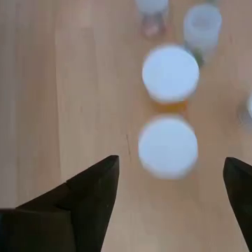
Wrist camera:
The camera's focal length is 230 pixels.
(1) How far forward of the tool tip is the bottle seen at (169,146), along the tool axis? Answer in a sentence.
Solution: Ignoring sideways offset, the bottle seen at (169,146) is ahead of the fingertips along the tool axis by 6.9 cm.
